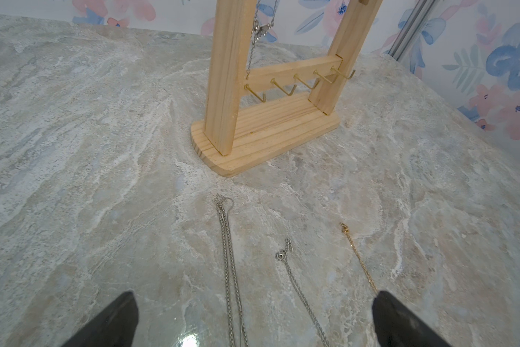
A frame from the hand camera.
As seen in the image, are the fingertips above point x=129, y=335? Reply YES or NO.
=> YES
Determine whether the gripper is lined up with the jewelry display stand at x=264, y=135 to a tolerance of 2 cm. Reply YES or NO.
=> NO
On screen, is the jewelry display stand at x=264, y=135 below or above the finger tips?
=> above
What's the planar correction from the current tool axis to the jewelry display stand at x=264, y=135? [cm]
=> right by 1.0 cm; down by 3.6 cm
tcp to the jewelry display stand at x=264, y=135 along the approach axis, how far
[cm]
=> 25.3 cm
